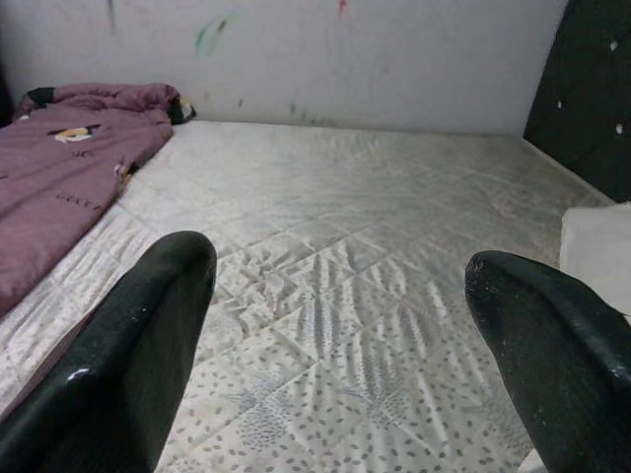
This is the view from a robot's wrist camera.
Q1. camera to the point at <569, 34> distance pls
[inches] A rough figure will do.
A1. 44 inches

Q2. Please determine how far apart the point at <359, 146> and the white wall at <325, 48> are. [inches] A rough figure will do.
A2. 13 inches

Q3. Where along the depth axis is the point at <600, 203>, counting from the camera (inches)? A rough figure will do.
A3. 38 inches

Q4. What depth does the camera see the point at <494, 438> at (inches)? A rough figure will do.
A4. 17 inches

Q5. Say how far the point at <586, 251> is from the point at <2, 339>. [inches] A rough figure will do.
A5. 33 inches

